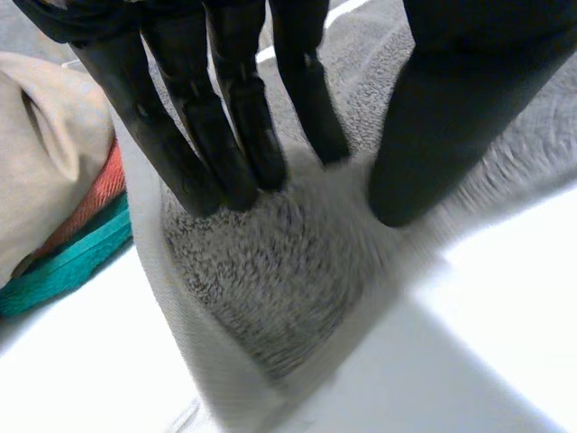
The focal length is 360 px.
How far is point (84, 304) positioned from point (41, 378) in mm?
42

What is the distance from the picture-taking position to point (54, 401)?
15.6 cm

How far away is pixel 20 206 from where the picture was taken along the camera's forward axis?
189 millimetres

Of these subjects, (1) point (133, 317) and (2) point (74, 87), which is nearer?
(1) point (133, 317)

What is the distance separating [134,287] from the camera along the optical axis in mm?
197

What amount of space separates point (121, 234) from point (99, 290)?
0.116 feet

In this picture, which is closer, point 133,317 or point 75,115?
point 133,317

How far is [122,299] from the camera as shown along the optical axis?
0.636ft

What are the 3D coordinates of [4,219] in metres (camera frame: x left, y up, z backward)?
(0.148, 0.000, -0.182)

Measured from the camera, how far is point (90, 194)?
233mm

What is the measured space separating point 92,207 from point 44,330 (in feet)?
0.263

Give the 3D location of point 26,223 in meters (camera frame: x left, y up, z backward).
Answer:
(0.144, -0.002, -0.192)

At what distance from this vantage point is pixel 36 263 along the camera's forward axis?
0.213 meters

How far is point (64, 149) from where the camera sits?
219 mm

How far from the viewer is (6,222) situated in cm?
18.3

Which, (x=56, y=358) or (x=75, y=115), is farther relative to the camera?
(x=75, y=115)

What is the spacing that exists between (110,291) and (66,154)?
91 mm

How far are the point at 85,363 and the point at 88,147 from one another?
0.139 m

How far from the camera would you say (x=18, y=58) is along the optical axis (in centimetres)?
28.2

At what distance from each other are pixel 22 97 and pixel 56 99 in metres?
0.020

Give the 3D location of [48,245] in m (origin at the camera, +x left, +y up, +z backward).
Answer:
(0.152, -0.017, -0.222)
